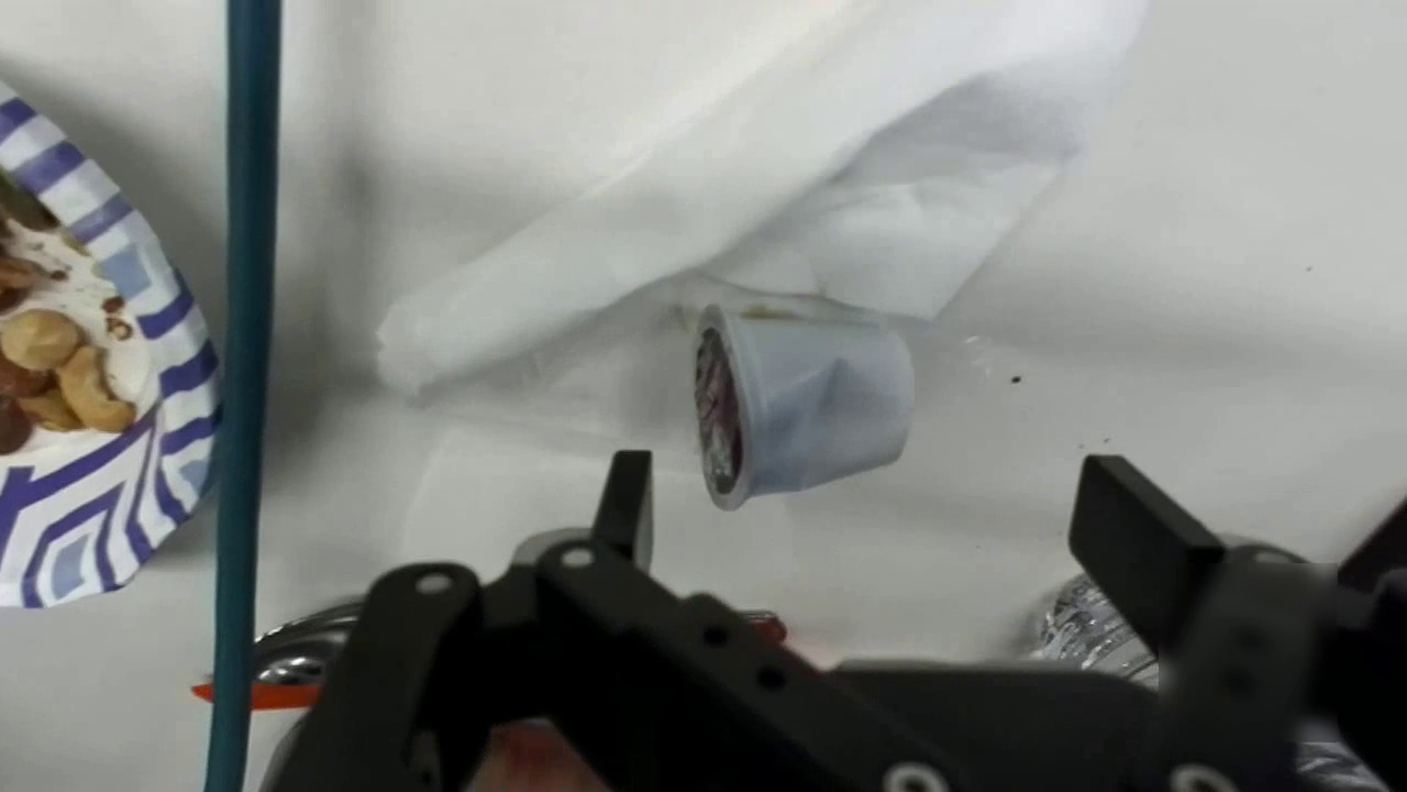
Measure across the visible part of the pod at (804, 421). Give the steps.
Real size ≈ 4.1 cm
Opposite edges: (804, 317), (804, 490)
Size in the image = 490 - 317 = 173 px
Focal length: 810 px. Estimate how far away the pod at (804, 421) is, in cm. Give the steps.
Depth = focal length · real size / size in the image = 810 · 4.1 / 173 = 19.2 cm
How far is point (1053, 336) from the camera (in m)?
0.23
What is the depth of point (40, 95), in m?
0.17
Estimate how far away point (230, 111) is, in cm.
14.9
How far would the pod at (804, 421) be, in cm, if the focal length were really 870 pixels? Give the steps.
Depth = focal length · real size / size in the image = 870 · 4.1 / 173 = 20.6 cm
